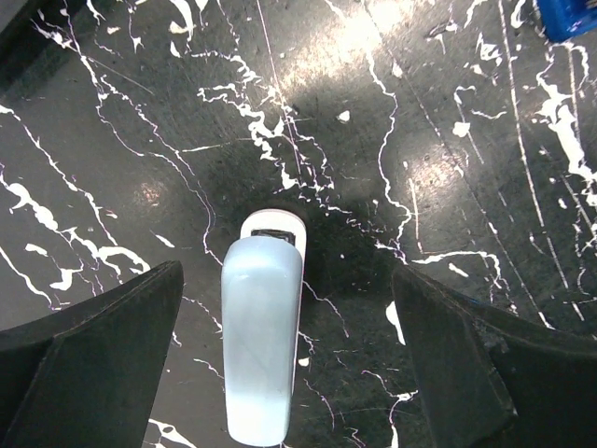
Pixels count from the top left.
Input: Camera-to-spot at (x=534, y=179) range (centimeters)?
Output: Measured from the camera, the spot at (x=534, y=179) is 15.6 centimeters away.
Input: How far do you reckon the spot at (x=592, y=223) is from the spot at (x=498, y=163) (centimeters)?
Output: Taking depth into account, the spot at (x=592, y=223) and the spot at (x=498, y=163) are 5.2 centimeters apart.
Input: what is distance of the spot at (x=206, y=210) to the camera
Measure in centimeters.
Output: From the lens, the spot at (x=206, y=210) is about 17.1 centimeters away.
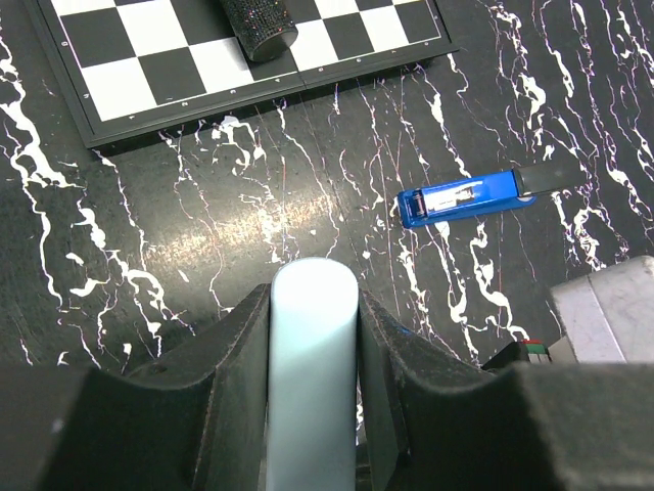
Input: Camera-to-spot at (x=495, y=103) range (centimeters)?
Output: Measured from the camera, the spot at (x=495, y=103) is 39.2 centimeters away.
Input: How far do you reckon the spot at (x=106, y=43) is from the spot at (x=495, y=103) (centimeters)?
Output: Taking depth into account, the spot at (x=106, y=43) and the spot at (x=495, y=103) are 34.0 centimeters apart.
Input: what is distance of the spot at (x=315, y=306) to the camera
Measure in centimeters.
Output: From the lens, the spot at (x=315, y=306) is about 12.0 centimeters away.
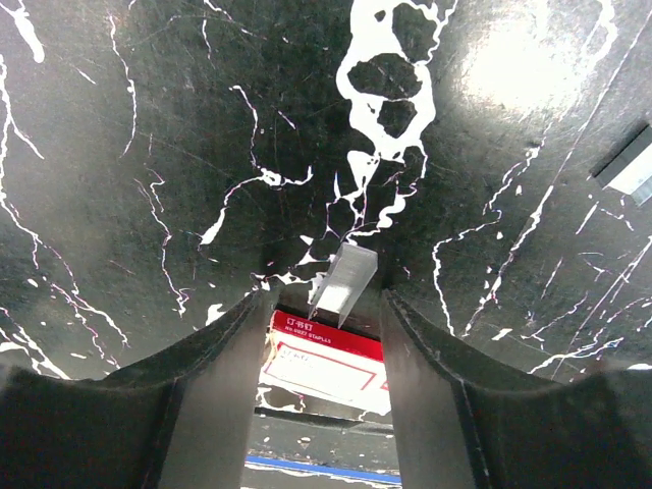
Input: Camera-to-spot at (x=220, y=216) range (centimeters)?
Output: Measured from the camera, the spot at (x=220, y=216) is 13.1 centimeters away.
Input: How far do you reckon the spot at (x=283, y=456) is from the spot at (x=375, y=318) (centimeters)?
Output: Taking depth into account, the spot at (x=283, y=456) and the spot at (x=375, y=318) are 16.8 centimeters apart.
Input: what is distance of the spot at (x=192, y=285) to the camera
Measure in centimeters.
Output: From the lens, the spot at (x=192, y=285) is about 15.6 centimeters away.
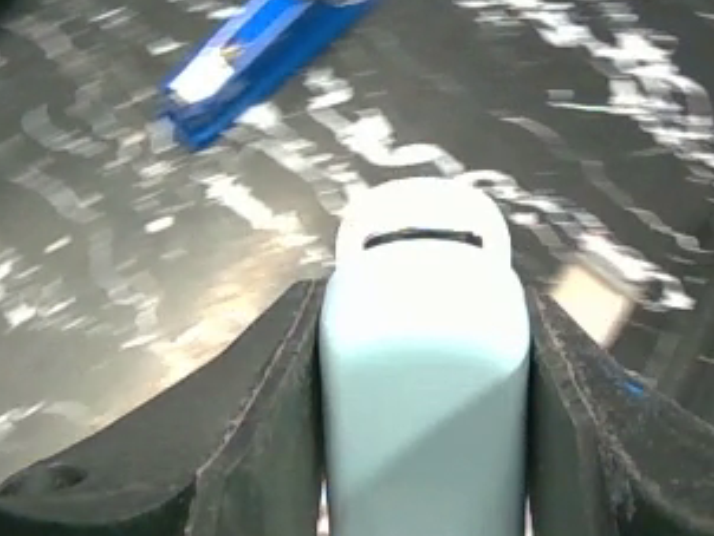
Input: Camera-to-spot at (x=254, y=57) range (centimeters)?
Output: Measured from the camera, the spot at (x=254, y=57) is 46.4 centimeters away.
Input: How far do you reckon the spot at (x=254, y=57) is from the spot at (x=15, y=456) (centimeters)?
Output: Taking depth into account, the spot at (x=254, y=57) and the spot at (x=15, y=456) are 21.5 centimeters apart.
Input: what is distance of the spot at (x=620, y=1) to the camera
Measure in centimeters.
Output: From the lens, the spot at (x=620, y=1) is about 57.0 centimeters away.
